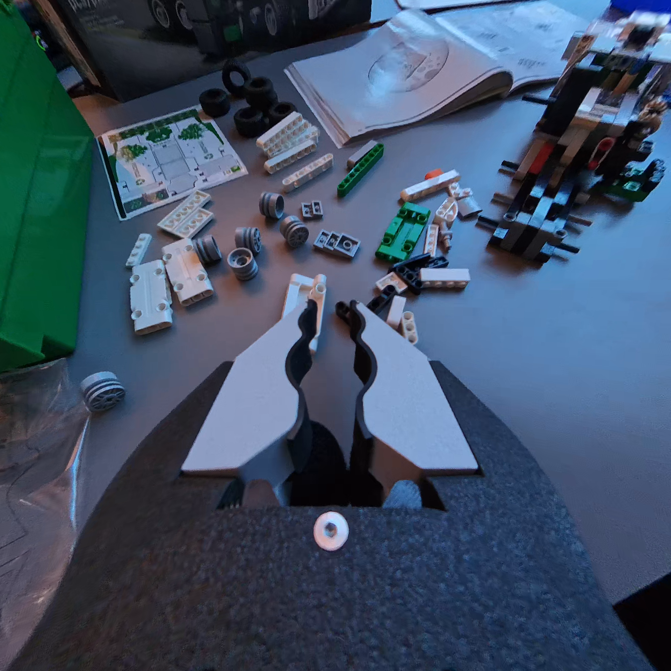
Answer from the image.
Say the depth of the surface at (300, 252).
Depth: 0.217 m.
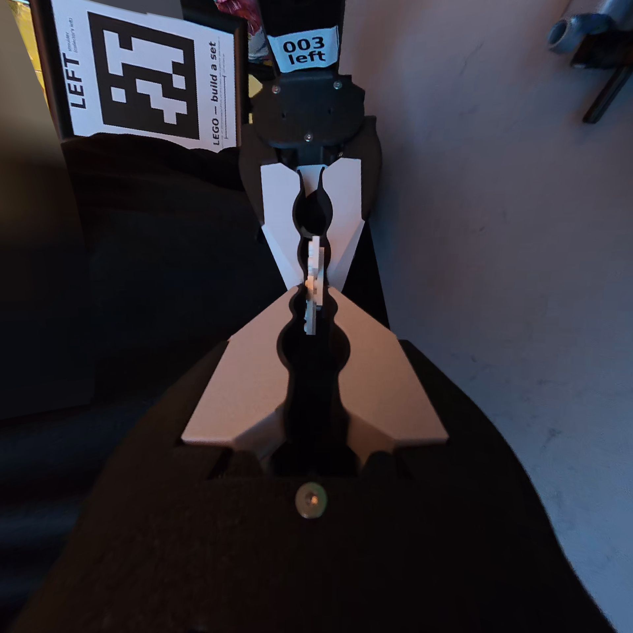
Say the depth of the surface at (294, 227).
Depth: 0.163 m.
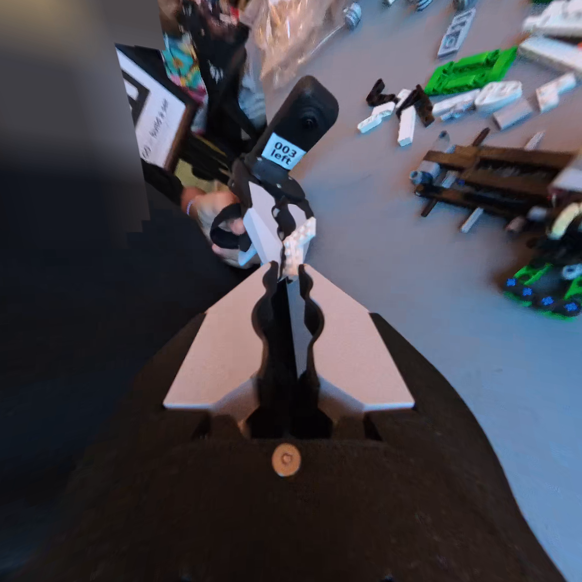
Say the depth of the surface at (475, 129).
Depth: 0.184 m.
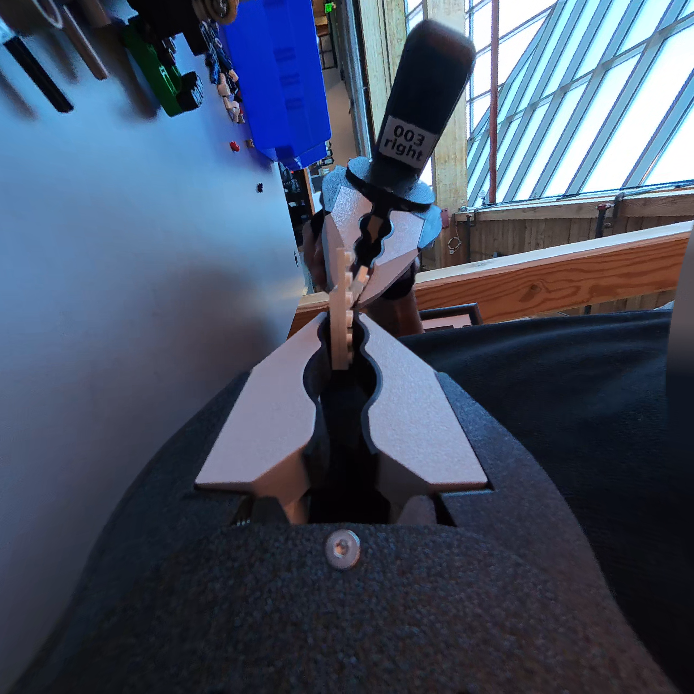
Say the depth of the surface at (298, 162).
Depth: 0.466 m.
